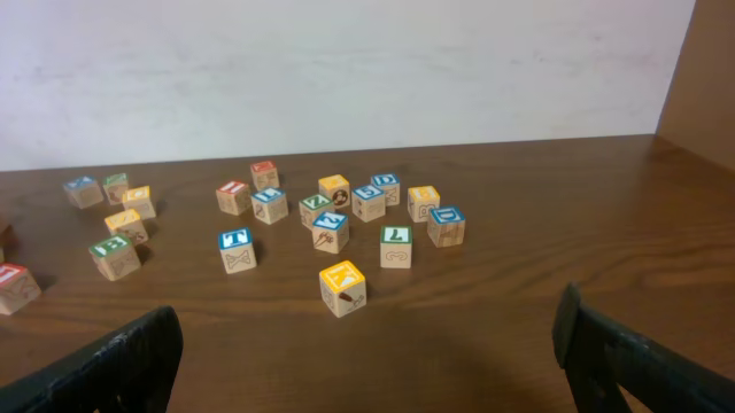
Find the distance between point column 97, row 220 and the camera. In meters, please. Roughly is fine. 0.46 m.
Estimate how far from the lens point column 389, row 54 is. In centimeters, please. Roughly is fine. 55 cm.
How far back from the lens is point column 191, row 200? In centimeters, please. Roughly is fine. 50 cm.
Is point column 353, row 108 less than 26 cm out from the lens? No.
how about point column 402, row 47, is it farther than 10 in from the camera Yes.
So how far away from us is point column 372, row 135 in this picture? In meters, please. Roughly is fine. 0.61 m.
